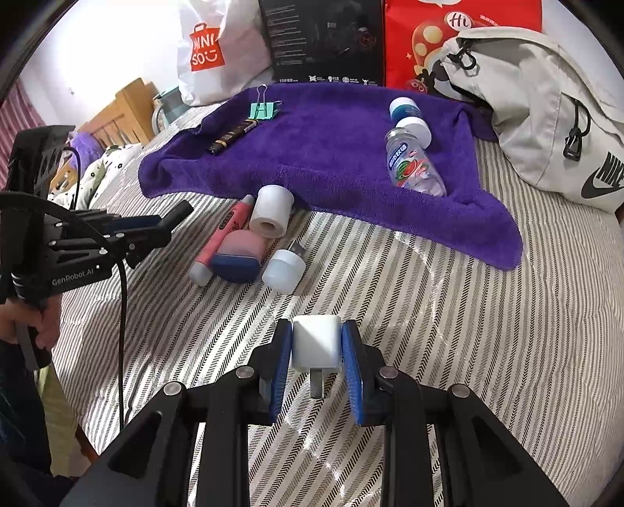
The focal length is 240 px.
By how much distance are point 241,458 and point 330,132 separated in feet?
0.935

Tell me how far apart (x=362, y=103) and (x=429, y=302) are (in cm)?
26.5

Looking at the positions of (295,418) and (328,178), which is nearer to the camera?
(295,418)

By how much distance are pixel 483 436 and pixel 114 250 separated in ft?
0.709

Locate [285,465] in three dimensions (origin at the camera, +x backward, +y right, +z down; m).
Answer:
(-0.100, -0.018, 0.115)

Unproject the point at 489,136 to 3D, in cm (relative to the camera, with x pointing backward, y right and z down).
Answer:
(-21.4, 22.0, -16.4)

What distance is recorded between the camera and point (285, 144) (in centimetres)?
24.2

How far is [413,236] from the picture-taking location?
16.6 cm

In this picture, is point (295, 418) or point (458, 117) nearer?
point (295, 418)

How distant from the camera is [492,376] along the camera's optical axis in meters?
0.109

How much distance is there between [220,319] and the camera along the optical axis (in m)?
0.153

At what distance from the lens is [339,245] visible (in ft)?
0.563

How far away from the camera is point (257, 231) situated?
0.173 metres

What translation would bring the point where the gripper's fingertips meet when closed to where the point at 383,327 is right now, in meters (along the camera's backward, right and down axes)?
(-0.009, 0.039, 0.001)

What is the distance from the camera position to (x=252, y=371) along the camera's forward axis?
0.075m

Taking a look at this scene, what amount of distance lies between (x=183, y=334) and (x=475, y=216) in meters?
0.215

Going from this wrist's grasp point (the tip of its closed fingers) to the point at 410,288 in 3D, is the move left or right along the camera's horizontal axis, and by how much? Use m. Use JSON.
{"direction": "right", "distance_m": 0.060}

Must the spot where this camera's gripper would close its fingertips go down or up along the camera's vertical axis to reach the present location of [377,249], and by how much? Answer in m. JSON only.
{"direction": "up", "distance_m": 0.047}

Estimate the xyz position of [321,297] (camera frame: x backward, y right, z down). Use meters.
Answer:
(-0.154, 0.003, 0.021)

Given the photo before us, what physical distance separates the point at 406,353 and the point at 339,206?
112 mm

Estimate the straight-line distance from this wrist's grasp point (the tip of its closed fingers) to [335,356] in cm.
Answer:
2.4

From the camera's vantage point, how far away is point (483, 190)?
0.430 ft

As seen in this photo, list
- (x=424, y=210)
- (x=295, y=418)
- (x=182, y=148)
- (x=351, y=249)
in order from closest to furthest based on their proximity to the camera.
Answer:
(x=295, y=418) → (x=424, y=210) → (x=351, y=249) → (x=182, y=148)

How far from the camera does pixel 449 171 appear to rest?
0.189 metres

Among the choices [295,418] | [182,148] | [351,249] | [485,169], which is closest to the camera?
[295,418]

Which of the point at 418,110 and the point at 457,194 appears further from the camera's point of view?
the point at 418,110

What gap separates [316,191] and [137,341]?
19.0 centimetres
